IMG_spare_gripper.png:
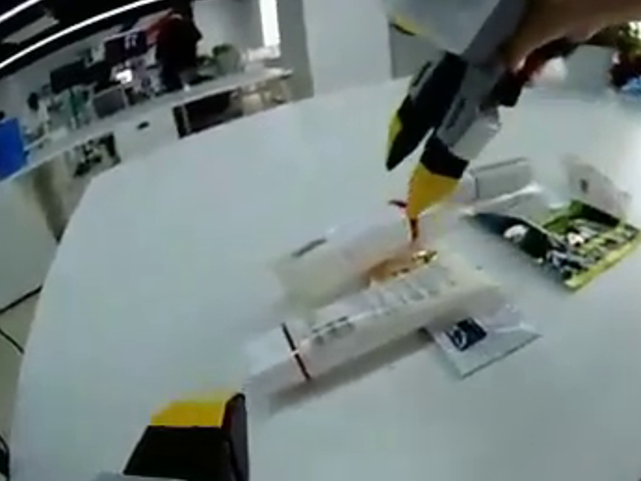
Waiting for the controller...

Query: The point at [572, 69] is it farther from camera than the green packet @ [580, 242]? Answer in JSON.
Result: {"answer": true}
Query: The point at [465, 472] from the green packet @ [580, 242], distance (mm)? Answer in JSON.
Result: {"answer_mm": 237}
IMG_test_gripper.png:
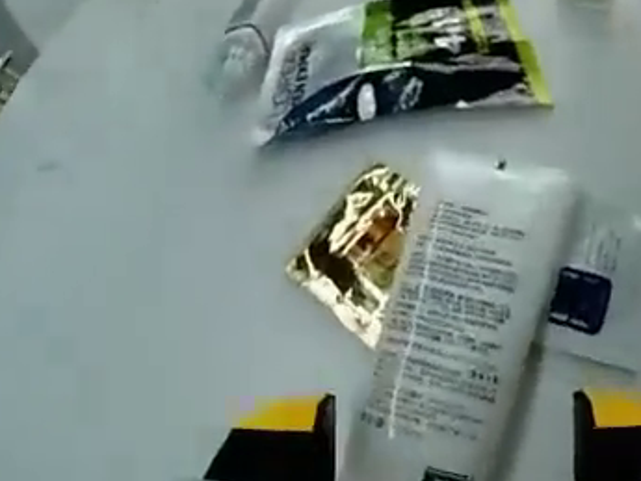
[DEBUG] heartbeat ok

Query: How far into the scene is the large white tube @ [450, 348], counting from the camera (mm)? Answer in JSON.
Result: {"answer_mm": 110}
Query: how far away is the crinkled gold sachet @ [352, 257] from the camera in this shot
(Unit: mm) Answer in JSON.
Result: {"answer_mm": 162}
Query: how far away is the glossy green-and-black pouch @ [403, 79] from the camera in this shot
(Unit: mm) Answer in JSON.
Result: {"answer_mm": 190}
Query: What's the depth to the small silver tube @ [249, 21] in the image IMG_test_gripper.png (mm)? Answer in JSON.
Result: {"answer_mm": 233}
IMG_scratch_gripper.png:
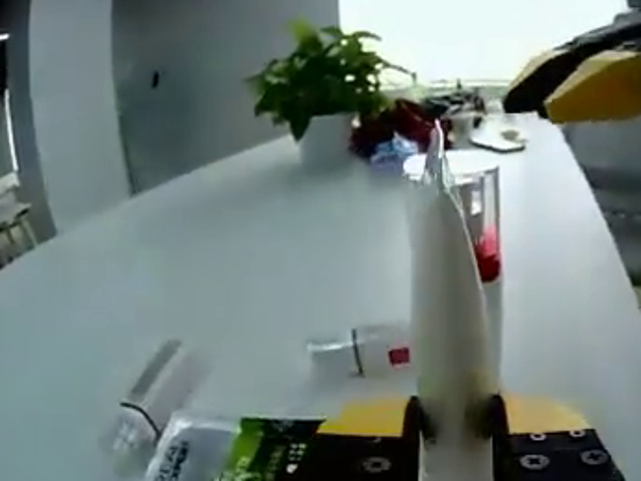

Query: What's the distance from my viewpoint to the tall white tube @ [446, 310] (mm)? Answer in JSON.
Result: {"answer_mm": 96}
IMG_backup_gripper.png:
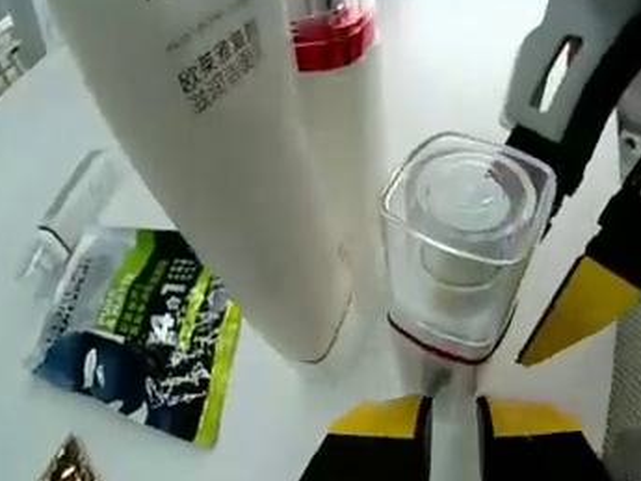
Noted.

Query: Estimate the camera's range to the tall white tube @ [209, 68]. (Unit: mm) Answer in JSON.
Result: {"answer_mm": 62}
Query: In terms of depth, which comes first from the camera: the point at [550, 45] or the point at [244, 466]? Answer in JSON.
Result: {"answer": "point at [550, 45]"}
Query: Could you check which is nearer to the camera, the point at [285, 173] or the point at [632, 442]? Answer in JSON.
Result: {"answer": "point at [285, 173]"}
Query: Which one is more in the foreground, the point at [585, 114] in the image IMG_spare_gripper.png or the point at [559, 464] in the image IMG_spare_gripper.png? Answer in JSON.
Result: {"answer": "point at [559, 464] in the image IMG_spare_gripper.png"}
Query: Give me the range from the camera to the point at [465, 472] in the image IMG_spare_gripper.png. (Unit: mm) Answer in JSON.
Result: {"answer_mm": 169}
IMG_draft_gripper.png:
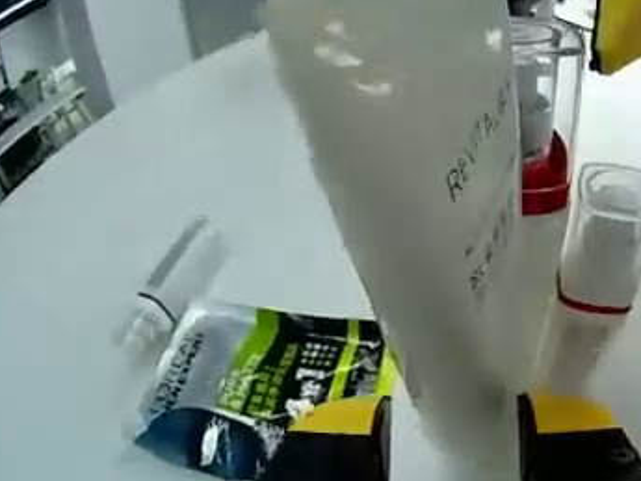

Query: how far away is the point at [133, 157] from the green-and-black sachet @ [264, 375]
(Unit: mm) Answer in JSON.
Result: {"answer_mm": 484}
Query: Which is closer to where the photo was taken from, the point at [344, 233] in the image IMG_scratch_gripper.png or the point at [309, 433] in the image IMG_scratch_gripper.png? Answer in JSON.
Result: {"answer": "point at [309, 433] in the image IMG_scratch_gripper.png"}
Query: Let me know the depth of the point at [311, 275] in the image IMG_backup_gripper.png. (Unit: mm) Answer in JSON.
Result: {"answer_mm": 116}
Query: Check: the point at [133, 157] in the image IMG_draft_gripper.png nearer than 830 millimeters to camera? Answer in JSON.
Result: {"answer": true}
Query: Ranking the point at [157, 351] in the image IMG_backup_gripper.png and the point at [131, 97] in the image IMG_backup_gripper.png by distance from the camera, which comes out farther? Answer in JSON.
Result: {"answer": "point at [157, 351] in the image IMG_backup_gripper.png"}
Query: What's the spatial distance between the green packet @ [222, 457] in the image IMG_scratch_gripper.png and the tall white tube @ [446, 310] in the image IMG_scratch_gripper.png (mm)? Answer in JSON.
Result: {"answer_mm": 207}
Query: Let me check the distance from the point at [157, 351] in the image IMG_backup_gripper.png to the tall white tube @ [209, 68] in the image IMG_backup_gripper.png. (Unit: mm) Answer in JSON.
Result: {"answer_mm": 170}
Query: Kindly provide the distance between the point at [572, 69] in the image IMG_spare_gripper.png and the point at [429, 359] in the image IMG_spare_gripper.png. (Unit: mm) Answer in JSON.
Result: {"answer_mm": 1014}
